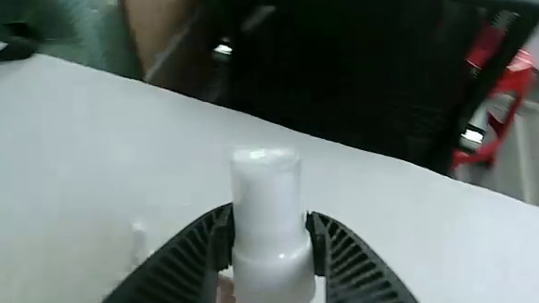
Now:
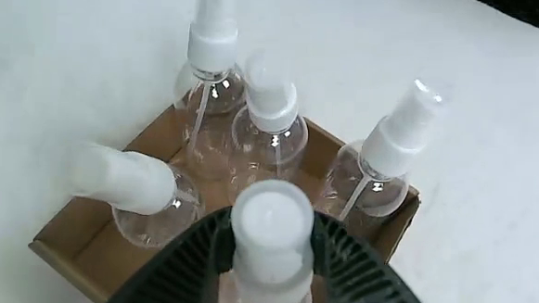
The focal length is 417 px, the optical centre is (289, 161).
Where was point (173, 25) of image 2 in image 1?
[104, 221]
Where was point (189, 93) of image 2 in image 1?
hidden
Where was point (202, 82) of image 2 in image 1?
hidden
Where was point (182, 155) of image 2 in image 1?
out of view
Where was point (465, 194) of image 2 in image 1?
hidden
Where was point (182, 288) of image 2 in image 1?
on the gripper
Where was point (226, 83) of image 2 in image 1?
hidden
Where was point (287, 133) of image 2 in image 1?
out of view
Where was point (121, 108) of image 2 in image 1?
out of view
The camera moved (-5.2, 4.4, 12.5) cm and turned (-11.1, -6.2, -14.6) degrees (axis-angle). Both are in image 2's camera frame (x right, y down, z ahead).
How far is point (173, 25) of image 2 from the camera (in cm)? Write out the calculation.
Match in image 1: (104, 221)
Lens distortion: small
With the camera's turn undone = (104, 221) rotated by (11.1, 6.2, 14.6) degrees = (157, 99)
Shift in y = 99 - 25 = 74 px
Pixels from centre = 99 - 161 = -62 px
Depth = (focal length * move down - pixels from centre * move ahead) / shift = (417 * 4.4 - (-62) * 12.5) / 74 = (1834.8 - (-775)) / 74 = 2609.8 / 74 = 35.3 cm
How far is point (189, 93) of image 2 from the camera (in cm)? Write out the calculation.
Match in image 1: hidden, so can't triangulate
Depth by eye ~ 22.3 cm
